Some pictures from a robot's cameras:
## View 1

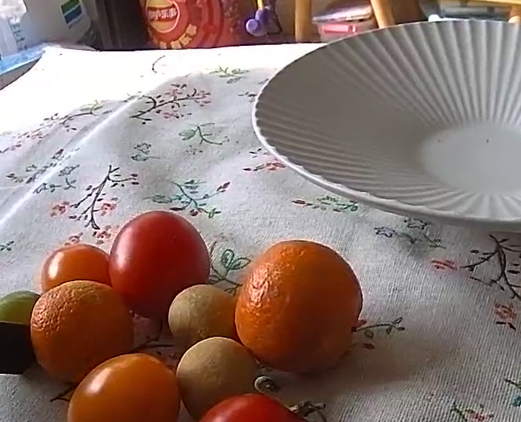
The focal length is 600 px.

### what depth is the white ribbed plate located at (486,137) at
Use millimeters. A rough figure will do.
271 millimeters

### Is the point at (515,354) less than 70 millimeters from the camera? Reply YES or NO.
NO

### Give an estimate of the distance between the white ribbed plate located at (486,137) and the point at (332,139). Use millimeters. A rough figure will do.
79 millimeters

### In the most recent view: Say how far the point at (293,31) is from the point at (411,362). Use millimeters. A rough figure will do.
1161 millimeters

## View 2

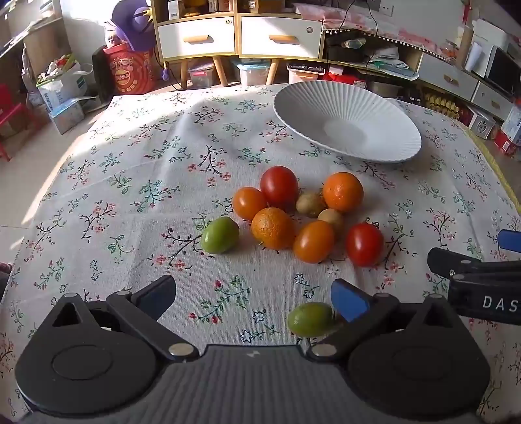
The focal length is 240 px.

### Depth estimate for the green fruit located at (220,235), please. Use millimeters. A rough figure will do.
189 millimeters

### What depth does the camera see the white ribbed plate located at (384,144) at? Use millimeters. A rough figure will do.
267 millimeters

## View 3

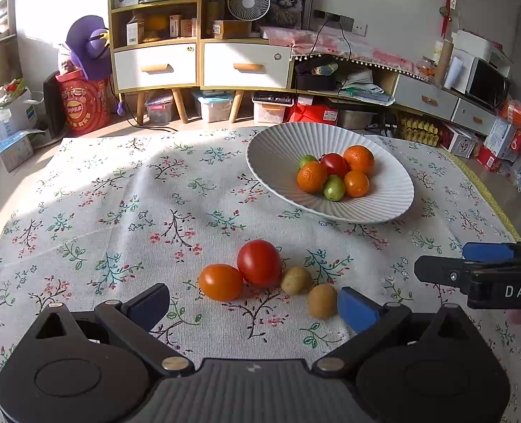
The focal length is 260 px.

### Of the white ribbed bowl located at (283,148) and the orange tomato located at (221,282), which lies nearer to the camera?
the orange tomato

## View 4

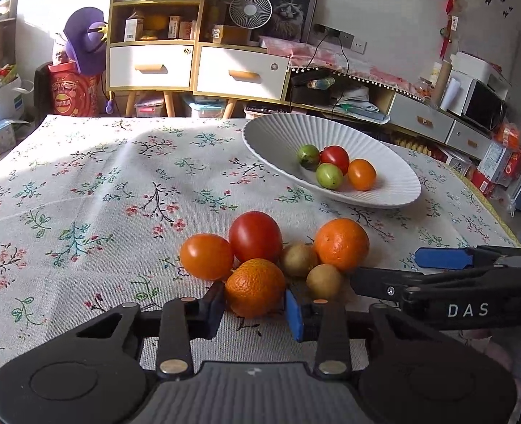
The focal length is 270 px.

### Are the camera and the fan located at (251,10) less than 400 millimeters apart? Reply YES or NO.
NO

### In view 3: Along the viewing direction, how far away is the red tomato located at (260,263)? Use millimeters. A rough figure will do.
191 millimeters

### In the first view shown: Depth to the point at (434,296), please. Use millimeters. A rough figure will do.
188 millimeters

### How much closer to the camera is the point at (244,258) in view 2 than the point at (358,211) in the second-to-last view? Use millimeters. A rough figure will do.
54 millimeters

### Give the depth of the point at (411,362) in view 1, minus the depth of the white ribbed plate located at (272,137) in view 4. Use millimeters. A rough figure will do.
-128 millimeters

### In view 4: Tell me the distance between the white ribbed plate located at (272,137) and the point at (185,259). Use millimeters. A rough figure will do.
192 millimeters

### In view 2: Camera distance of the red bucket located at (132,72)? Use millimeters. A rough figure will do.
939 millimeters

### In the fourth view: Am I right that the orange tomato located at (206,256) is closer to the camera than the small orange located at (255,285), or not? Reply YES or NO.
NO

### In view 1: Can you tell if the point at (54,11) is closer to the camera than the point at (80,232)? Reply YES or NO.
NO

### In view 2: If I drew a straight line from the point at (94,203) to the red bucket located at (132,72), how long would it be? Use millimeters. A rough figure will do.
1108 millimeters

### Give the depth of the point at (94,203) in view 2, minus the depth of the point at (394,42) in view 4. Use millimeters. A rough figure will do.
-868 millimeters

